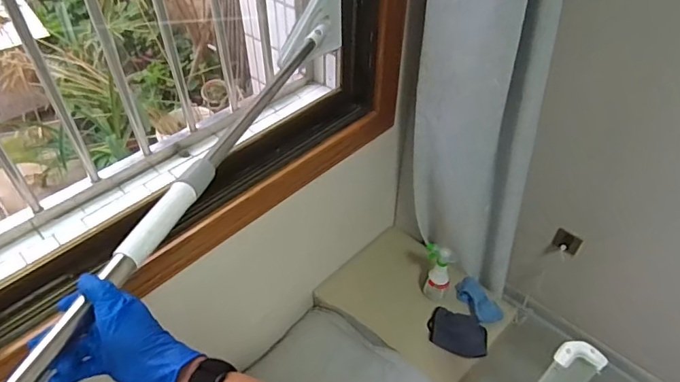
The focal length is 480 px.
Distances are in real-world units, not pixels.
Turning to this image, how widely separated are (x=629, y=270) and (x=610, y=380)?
1.383ft

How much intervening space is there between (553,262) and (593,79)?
66.4 centimetres

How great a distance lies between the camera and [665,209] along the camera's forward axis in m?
1.312

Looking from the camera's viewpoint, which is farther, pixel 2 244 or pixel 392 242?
pixel 392 242

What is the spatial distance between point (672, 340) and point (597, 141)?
68.7 centimetres

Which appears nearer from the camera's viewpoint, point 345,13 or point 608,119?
point 345,13

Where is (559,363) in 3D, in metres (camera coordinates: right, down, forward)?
(0.346, 0.272, 0.753)

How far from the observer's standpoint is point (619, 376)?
1648mm

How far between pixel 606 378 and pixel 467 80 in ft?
4.087

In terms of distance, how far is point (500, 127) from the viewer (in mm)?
1126

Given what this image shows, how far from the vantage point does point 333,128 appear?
1.223 metres

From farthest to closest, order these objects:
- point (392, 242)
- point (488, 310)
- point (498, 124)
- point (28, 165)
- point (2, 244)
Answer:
point (28, 165)
point (392, 242)
point (488, 310)
point (498, 124)
point (2, 244)

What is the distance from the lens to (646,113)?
124.8cm

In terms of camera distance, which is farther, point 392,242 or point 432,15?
point 392,242

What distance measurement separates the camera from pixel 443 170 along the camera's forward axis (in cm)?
131.4

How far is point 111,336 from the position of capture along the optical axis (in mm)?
419

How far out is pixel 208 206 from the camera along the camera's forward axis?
100.5cm

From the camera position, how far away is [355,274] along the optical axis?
164.2 centimetres

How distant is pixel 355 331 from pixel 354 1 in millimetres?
873

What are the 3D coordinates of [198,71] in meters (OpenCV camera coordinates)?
(-0.781, -0.661, 2.630)

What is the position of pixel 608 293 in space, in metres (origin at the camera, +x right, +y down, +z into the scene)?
(0.899, 0.343, 1.599)

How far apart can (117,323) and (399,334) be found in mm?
1311

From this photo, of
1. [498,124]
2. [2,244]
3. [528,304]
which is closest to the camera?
[2,244]
